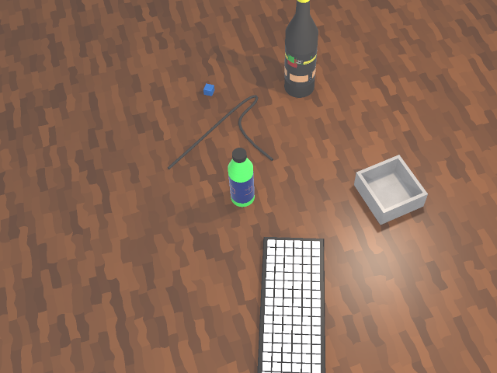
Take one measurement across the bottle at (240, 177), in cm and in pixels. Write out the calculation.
True size ≈ 5.1 cm
Edges: (229, 178), (253, 176)
Apparent size = √((253 − 229)² + (178 − 176)²) = 24 px
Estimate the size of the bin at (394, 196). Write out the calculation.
True size ≈ 12.8 cm
Edges: (374, 165), (406, 213)
Apparent size = √((406 − 374)² + (213 − 165)²) = 58 px
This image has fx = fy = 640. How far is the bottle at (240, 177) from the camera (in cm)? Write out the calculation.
Distance from the camera = focal length × true size / apparent size = 640 × 5.1 / 24 = 136.0 cm
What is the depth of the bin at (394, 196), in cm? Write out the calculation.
Distance from the camera = focal length × true size / apparent size = 640 × 12.8 / 58 = 141.2 cm
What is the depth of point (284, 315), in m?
1.291
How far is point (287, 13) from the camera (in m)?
1.785
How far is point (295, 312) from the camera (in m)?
1.290
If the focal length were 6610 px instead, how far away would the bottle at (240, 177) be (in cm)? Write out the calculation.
Distance from the camera = focal length × true size / apparent size = 6610 × 5.1 / 24 = 1404.6 cm
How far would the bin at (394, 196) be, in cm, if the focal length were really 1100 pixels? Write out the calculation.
Distance from the camera = focal length × true size / apparent size = 1100 × 12.8 / 58 = 242.8 cm
